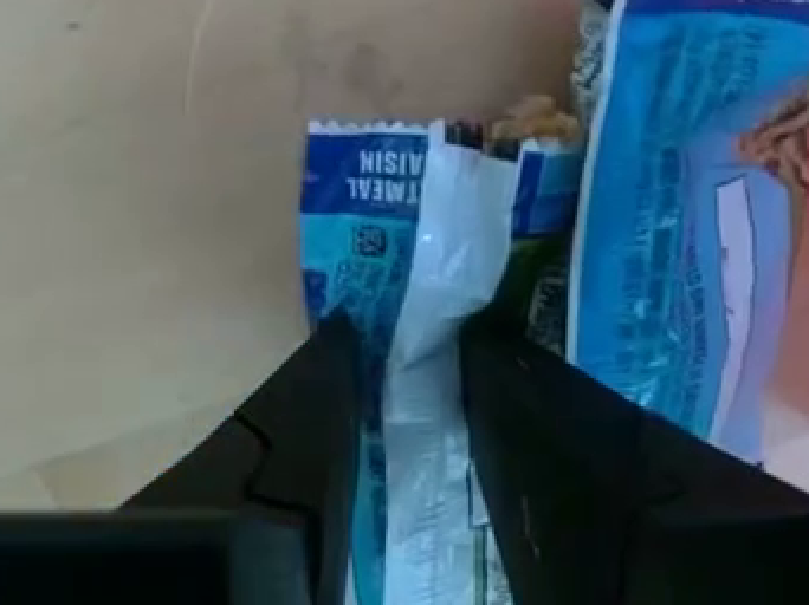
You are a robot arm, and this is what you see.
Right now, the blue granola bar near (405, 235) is 2 cm from the gripper tips.
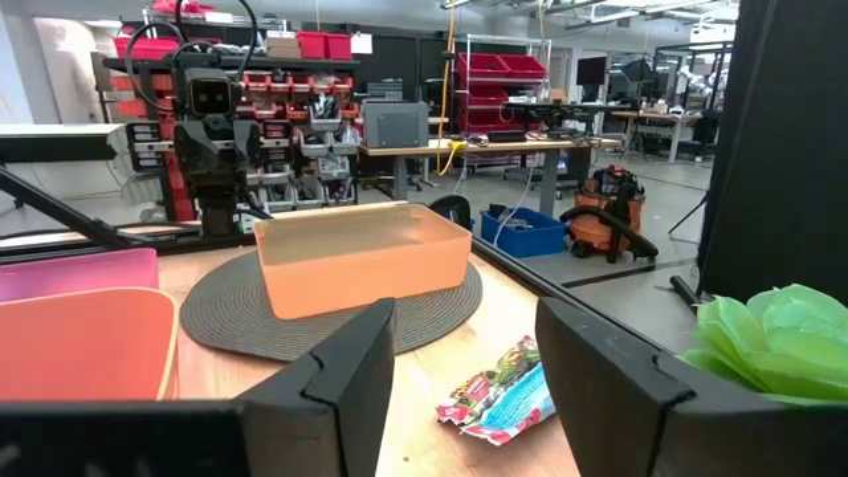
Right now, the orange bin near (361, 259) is 37 cm from the gripper tips.
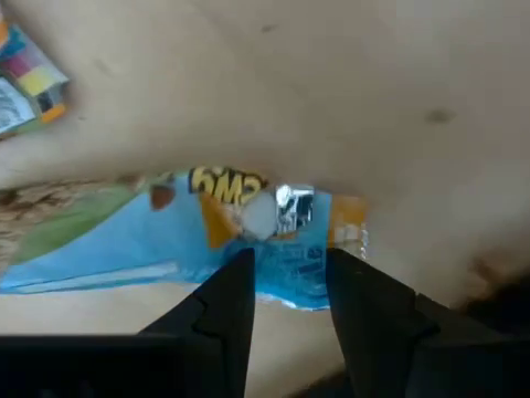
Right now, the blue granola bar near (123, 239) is 5 cm from the gripper tips.
